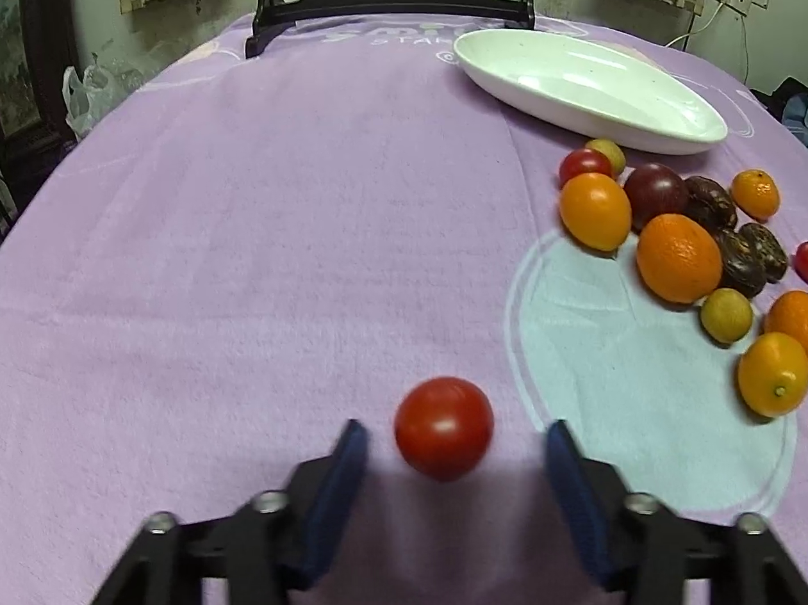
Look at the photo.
width of the small red tomato seen at (446, 418)?
0.027 meters
Order the small red tomato seen at (446, 418) and the orange fruit seen at (677, 253) by distance to the camera: which is closest?
the small red tomato
Need depth of the white plate from the camera.
0.315 meters
How far apart are the small red tomato seen at (446, 418) and the small orange seen at (755, 193) in real space, point to point?
0.283 meters
